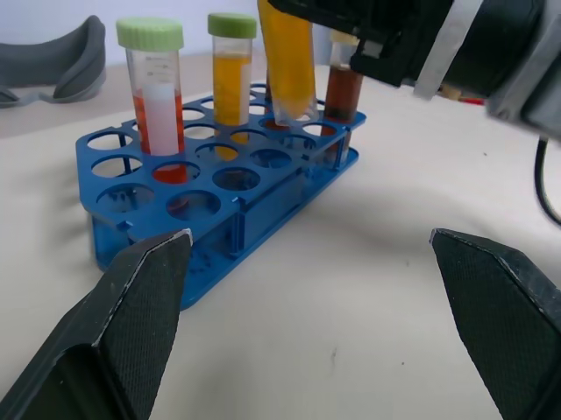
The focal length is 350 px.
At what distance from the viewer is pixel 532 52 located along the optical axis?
0.139 meters

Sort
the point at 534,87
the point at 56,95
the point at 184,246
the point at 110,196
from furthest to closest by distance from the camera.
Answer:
the point at 56,95 → the point at 110,196 → the point at 534,87 → the point at 184,246

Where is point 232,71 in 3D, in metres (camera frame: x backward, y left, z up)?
(-0.247, 0.034, 0.100)

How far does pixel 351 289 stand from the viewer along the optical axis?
198 mm

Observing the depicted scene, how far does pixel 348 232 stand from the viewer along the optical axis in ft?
0.797

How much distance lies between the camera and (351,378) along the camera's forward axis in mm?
153

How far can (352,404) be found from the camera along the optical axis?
14.4 cm

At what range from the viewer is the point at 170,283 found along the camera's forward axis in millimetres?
84

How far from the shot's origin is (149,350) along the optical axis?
0.071 metres

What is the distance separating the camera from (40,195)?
0.798ft

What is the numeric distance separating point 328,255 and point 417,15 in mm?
138

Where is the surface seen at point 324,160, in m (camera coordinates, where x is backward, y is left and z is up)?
(-0.294, -0.037, 0.043)

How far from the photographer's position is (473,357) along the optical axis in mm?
82

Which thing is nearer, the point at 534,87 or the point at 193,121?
the point at 534,87

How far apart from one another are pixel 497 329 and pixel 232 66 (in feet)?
0.750

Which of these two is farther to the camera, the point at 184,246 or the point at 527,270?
the point at 184,246

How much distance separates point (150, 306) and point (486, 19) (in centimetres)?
16.3

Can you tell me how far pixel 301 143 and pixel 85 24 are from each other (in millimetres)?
341

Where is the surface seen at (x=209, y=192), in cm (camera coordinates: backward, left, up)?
(-18.9, 3.9, 1.0)

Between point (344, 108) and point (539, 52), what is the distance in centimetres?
16.1

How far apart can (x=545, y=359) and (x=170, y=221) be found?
0.146 meters

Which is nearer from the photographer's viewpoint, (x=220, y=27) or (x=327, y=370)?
(x=327, y=370)

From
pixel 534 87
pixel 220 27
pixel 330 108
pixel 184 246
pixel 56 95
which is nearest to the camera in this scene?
pixel 184 246
